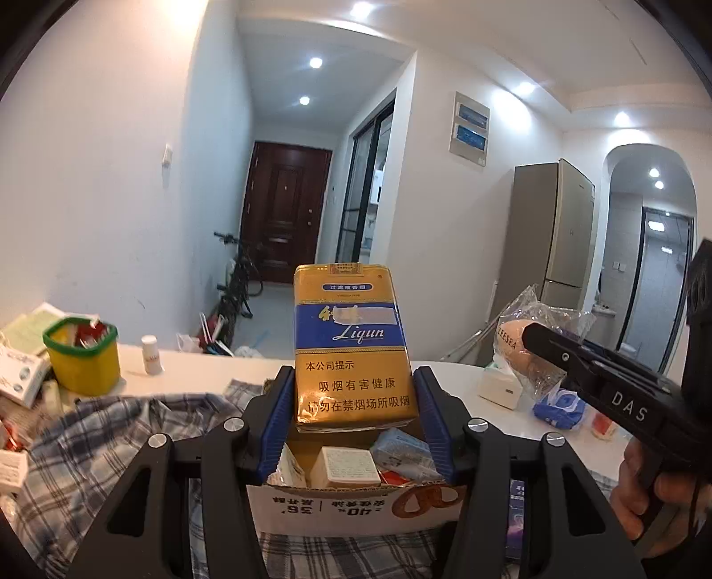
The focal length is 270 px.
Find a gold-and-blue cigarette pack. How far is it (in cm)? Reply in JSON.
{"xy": [351, 343], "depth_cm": 12.2}
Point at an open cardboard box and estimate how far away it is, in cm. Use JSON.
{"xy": [356, 503], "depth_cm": 16.6}
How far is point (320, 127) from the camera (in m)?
3.335
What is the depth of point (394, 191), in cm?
155.8
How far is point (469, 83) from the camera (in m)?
1.392
